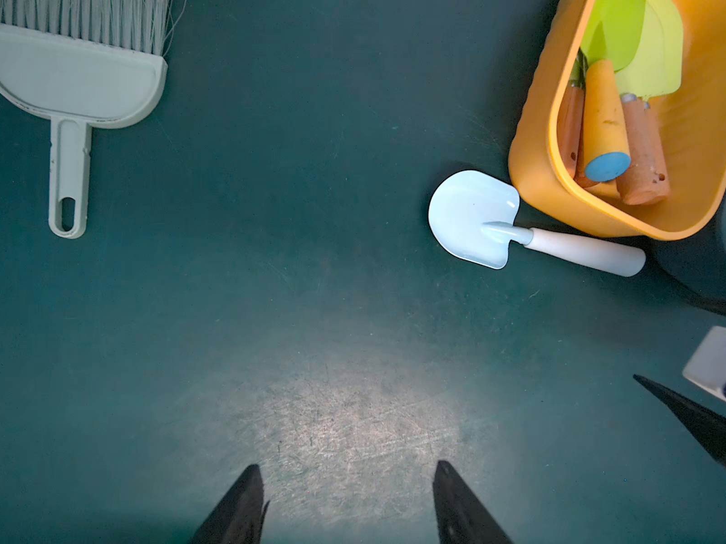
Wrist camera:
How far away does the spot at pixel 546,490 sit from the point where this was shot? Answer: 12.1 inches.
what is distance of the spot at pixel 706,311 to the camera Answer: 13.4 inches.
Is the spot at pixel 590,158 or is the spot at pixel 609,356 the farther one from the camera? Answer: The spot at pixel 609,356.
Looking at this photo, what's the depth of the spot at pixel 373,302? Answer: 10.6 inches.
